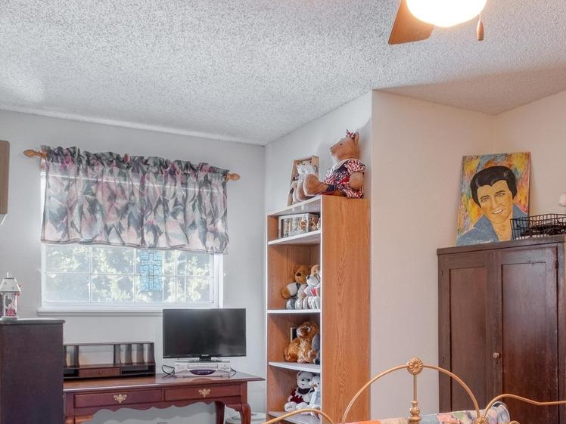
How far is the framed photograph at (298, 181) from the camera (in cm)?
385.2
